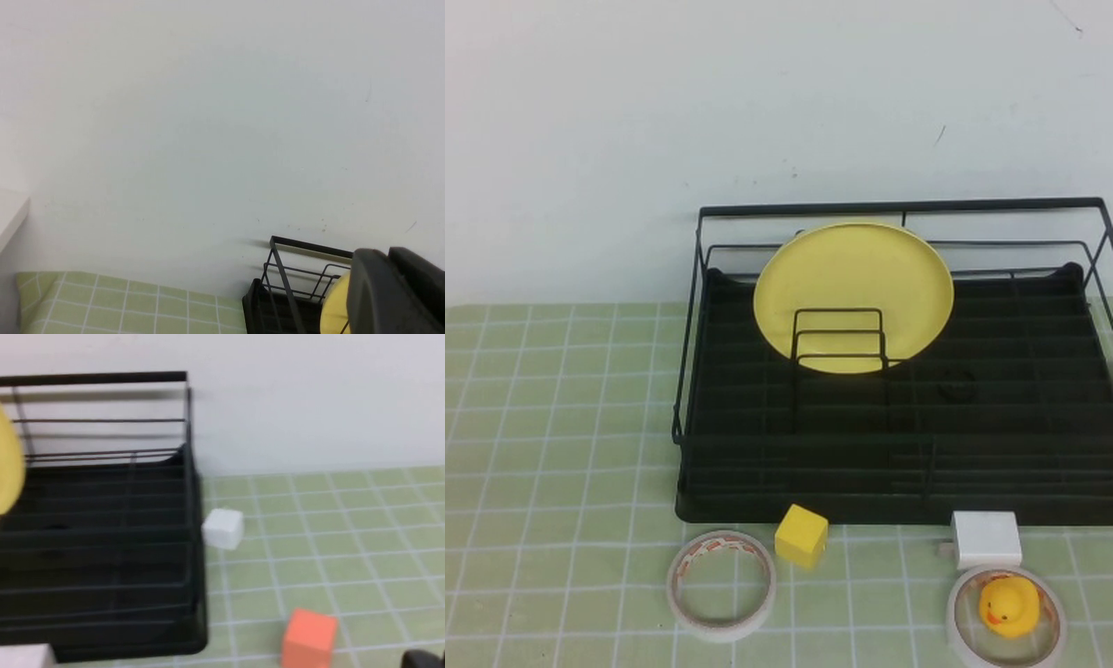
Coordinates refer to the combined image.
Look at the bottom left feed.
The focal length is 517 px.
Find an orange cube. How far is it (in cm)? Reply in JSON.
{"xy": [309, 642], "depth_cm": 38.5}
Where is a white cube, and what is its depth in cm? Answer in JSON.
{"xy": [223, 527], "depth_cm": 51.7}
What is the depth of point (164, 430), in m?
0.63
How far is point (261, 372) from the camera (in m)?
0.59
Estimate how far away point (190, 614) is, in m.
0.41
